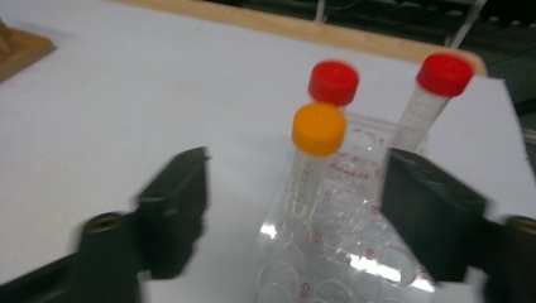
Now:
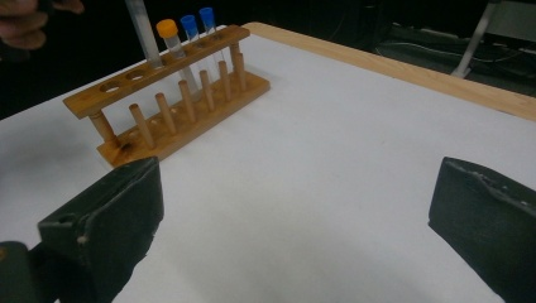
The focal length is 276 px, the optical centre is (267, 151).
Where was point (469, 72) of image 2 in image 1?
[326, 20]
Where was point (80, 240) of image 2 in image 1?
on the gripper
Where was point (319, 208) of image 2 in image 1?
[96, 169]
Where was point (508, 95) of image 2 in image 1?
[311, 25]
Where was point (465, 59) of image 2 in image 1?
[320, 8]
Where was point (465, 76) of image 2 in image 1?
[324, 24]
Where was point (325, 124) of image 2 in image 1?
[119, 78]
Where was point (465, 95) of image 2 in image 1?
[275, 29]
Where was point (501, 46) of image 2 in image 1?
out of view
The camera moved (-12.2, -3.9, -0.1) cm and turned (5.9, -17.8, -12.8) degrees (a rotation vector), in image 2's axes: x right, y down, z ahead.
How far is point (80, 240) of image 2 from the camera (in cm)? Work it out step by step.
Same point in image 1: it moves with the camera, so can't triangulate
Depth by eye ≈ 5.5 cm
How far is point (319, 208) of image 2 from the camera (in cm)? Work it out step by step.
Same point in image 1: (96, 169)
Lens distortion: small
Without the rotation = (96, 169) rotated by (-5.9, 17.8, 12.8) degrees = (194, 169)
Parallax in x = 194 - 319 = -125 px
Pixels from centre = 194 - 267 = -73 px
Depth = (focal length · move right - pixels from centre · move ahead) / parallax = (276 · (-12.2) - (-73) · (-0.1)) / (-125) = (-3367.2 - 7.3) / (-125) = -3374.5 / (-125) = 27.0 cm
